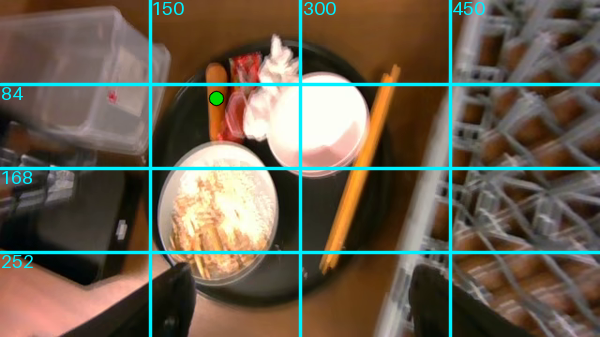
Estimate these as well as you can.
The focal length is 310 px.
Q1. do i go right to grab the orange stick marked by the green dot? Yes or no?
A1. No.

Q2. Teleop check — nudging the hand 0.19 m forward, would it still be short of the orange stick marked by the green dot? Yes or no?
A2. Yes.

